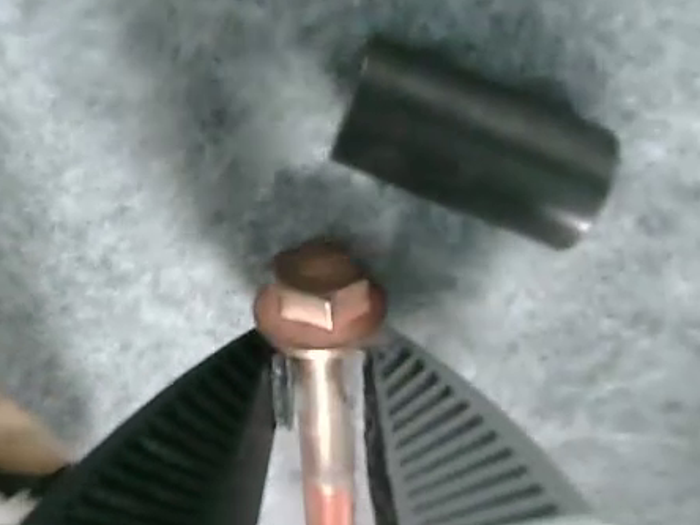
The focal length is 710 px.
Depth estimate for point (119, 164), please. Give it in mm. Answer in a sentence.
From the lens, point (119, 164) is about 118 mm away.
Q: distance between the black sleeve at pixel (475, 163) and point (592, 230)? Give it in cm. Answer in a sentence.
As the crow flies, the black sleeve at pixel (475, 163) to point (592, 230) is 2.7 cm.
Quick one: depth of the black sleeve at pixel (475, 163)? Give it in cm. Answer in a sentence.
From the viewpoint of this photo, the black sleeve at pixel (475, 163) is 9.9 cm away.
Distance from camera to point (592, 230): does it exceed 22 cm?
No.
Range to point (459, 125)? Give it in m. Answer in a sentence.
In camera coordinates, point (459, 125) has a depth of 0.098 m.
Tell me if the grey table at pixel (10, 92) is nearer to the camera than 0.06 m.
No.
